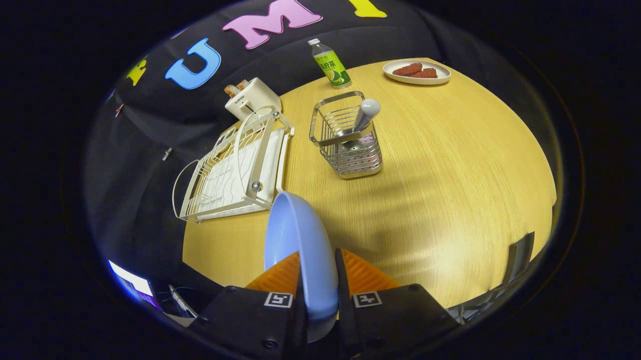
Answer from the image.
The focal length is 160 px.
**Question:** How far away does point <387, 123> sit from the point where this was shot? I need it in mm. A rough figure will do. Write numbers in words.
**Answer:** two hundred seventy millimetres

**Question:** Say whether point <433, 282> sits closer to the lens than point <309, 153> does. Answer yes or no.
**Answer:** yes

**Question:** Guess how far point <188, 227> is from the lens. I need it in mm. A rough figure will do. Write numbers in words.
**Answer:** four hundred eighty-three millimetres

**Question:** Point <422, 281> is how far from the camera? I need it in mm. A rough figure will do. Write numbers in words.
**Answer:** one hundred thirty-seven millimetres

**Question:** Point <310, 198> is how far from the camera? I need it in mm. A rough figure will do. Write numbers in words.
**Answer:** two hundred sixty-eight millimetres

